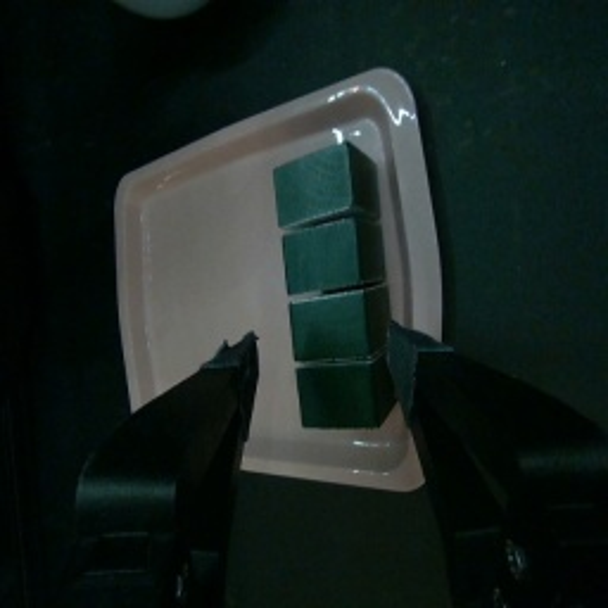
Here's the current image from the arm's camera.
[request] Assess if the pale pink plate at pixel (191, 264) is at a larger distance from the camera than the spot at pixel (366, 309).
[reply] Yes.
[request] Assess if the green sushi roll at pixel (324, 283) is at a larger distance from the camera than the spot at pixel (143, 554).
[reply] Yes.
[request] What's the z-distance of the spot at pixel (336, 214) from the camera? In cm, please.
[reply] Approx. 16.2 cm.
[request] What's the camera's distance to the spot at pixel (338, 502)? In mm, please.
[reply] Approx. 203 mm.
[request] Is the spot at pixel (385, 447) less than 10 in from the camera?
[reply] Yes.
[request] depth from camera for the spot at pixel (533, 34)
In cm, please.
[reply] Approx. 15.7 cm.
